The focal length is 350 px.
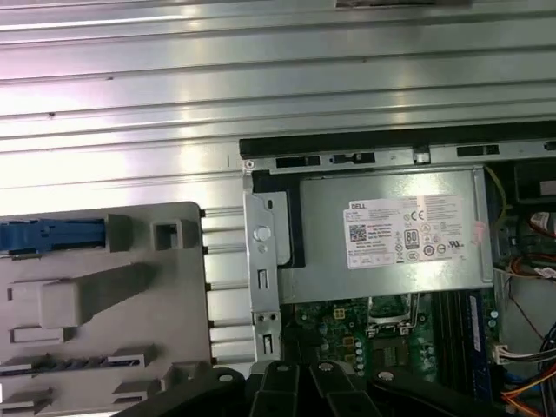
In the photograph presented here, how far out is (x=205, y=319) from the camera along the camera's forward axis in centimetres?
36.4

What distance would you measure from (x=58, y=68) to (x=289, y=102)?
0.260 m

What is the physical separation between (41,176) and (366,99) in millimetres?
368

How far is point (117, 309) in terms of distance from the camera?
361 mm

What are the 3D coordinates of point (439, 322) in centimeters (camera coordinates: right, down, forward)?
(16.9, 11.4, 35.5)

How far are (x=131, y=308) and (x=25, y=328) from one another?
107 mm

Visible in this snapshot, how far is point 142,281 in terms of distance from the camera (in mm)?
358

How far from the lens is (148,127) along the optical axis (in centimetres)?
37.8

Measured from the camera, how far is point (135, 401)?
33.3cm

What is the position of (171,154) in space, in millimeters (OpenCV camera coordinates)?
(-114, -64, 377)

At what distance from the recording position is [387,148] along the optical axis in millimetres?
211

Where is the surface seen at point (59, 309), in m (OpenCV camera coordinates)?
(-0.142, 0.064, 0.223)

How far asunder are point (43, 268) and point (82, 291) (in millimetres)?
173

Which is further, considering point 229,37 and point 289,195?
point 229,37

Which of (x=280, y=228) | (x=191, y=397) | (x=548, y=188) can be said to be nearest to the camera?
(x=191, y=397)

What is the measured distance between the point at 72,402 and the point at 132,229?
0.191 m

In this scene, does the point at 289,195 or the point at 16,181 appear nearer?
the point at 289,195

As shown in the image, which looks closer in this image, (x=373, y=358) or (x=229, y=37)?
(x=373, y=358)

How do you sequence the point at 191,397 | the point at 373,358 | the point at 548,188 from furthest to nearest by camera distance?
the point at 373,358
the point at 548,188
the point at 191,397

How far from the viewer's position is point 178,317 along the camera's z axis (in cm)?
36.3

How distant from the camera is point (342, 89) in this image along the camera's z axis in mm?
384

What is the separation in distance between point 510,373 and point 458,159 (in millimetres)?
257

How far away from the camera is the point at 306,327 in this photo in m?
0.354
